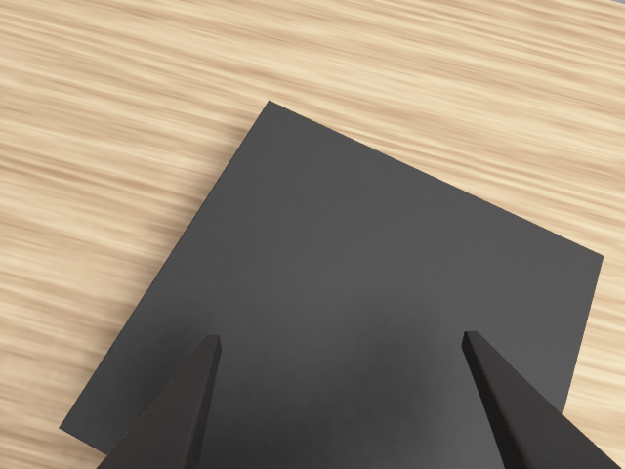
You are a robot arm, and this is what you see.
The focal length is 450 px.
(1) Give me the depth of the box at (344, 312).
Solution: 204 mm
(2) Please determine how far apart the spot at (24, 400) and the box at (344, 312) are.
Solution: 162 mm
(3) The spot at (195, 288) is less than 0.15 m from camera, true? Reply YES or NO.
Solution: NO
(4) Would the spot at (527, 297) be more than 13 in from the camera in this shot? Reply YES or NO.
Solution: NO
